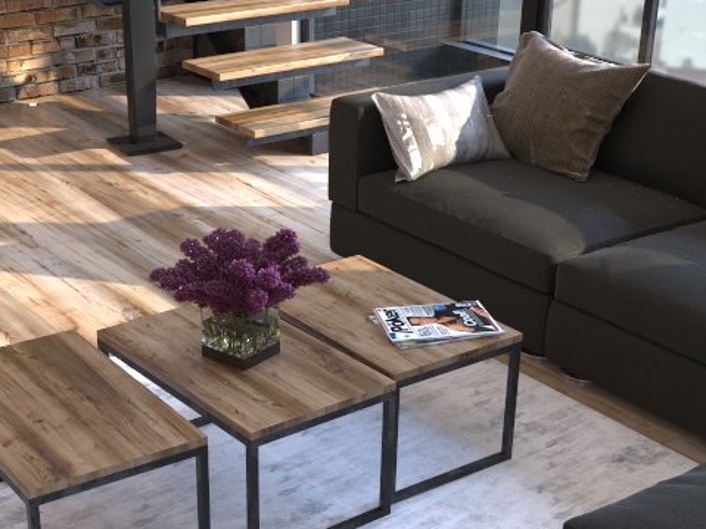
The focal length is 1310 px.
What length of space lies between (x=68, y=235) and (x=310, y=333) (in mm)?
1872

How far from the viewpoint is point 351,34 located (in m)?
6.36

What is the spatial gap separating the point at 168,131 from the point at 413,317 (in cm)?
313

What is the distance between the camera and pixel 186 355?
9.94 feet

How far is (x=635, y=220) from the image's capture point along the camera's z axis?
3.98 meters

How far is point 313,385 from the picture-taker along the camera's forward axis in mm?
2902

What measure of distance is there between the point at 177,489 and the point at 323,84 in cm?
379

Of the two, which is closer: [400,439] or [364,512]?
[364,512]

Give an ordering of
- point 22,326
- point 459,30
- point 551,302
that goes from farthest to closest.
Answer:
point 459,30 > point 22,326 > point 551,302

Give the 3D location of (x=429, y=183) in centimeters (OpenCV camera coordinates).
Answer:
(24, -25, 422)

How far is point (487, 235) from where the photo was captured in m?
3.91

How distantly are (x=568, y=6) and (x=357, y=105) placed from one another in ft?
4.41

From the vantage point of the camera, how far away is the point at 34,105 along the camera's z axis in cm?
651

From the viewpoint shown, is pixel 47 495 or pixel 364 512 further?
pixel 364 512

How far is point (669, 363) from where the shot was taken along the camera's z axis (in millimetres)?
3423

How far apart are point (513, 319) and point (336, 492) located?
987mm

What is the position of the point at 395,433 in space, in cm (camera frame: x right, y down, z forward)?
(10, 39, 302)

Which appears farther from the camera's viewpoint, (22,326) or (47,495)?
(22,326)

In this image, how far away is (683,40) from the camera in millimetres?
4847

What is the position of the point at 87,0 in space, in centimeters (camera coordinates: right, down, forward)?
(-124, -123, 620)

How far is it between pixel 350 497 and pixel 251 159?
2819 millimetres

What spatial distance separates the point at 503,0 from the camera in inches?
217

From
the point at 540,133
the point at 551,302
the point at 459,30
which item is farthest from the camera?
the point at 459,30
